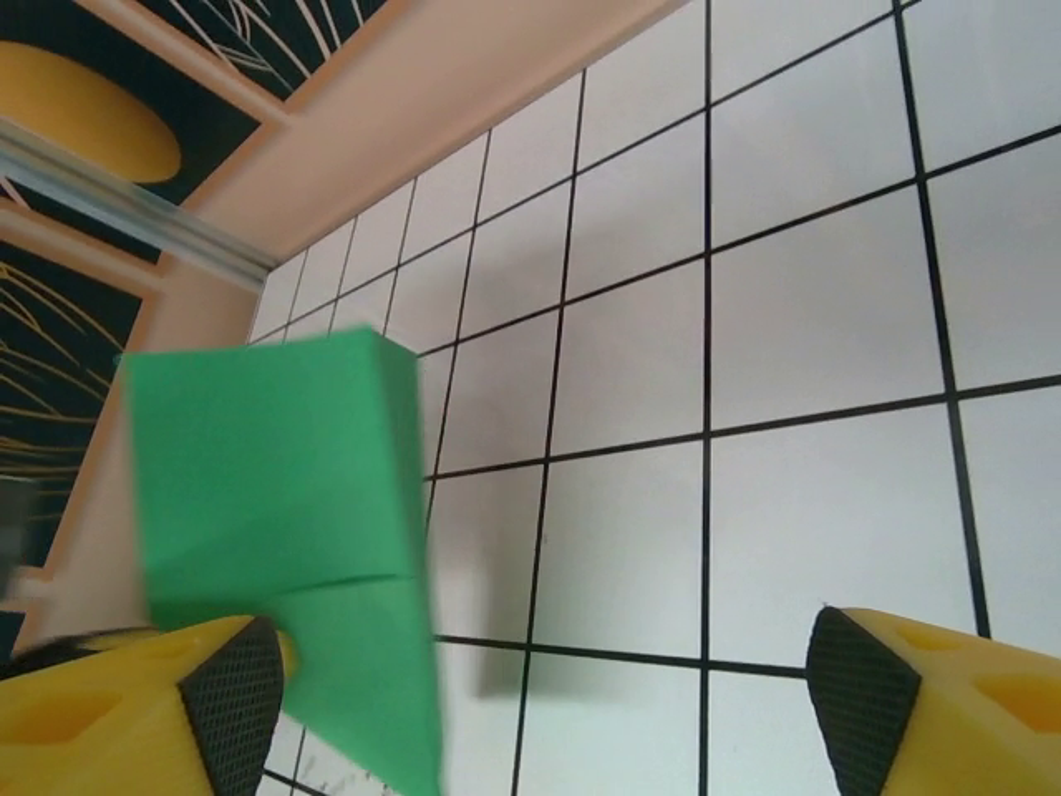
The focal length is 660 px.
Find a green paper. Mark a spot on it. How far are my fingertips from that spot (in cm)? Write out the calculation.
Where the fingertips would meet: at (544, 646), depth ~ 9.3 cm
Green paper: at (277, 451), depth ~ 24.6 cm
Ahead = object depth - fingertip depth = 24.6 - 9.3 = 15.3 cm
Right of the fingertips ~ -9.7 cm
Down from the fingertips ~ -1.7 cm
Distance = sqrt(ahead**2 + right**2 + down**2) = sqrt(15.3**2 + (-9.7)**2 + (-1.7)**2) = 18.2 cm
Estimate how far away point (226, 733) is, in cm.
8.0
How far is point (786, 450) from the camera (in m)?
0.276
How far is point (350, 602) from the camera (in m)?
0.244
